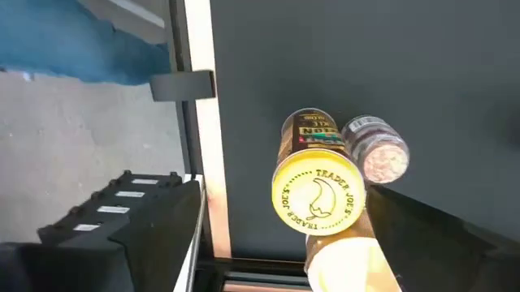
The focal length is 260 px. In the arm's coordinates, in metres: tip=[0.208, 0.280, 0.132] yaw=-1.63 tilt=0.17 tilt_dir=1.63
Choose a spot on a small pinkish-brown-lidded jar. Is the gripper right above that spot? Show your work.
Small pinkish-brown-lidded jar: at (376, 147)
Going straight down, the gripper lands at: (292, 154)
Error right in the picture ≈ 0.056 m
Error up in the picture ≈ -0.009 m (measured in the arm's xy plane; from this camera angle, the point appears above the landing spot)
Picture right, in the arm's axes = (cos(yaw), sin(yaw)) = (cos(-1.63), sin(-1.63)) = (-0.059, -0.998)
Picture up, in the arm's axes = (-sin(yaw), cos(yaw)) = (0.998, -0.059)
Move = error right · picture right + error up · picture up = 0.056 · (-0.059, -0.998) + (-0.009) · (0.998, -0.059) = (-0.012, -0.055) m
New position = tip + move = (0.208, 0.280) + (-0.012, -0.055) = (0.196, 0.225) m
Distance to move = √((-0.012)² + (-0.055)²) = 0.056 m
Lined up (within 0.02 m)? 0.056 ≥ 0.02, so no
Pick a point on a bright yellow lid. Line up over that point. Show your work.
Bright yellow lid: at (318, 183)
Going straight down, the gripper lands at: (292, 154)
Error right in the picture ≈ 0.016 m
Error up in the picture ≈ -0.011 m
Picture right, in the arm's axes = (cos(yaw), sin(yaw)) = (cos(-1.63), sin(-1.63)) = (-0.059, -0.998)
Picture up, in the arm's axes = (-sin(yaw), cos(yaw)) = (0.998, -0.059)
Move = error right · picture right + error up · picture up = 0.016 · (-0.059, -0.998) + (-0.011) · (0.998, -0.059) = (-0.012, -0.015) m
New position = tip + move = (0.208, 0.280) + (-0.012, -0.015) = (0.196, 0.265) m
Distance to move = √((-0.012)² + (-0.015)²) = 0.019 m
Lined up before moving (within 0.02 m)? 0.019 < 0.02, so yes
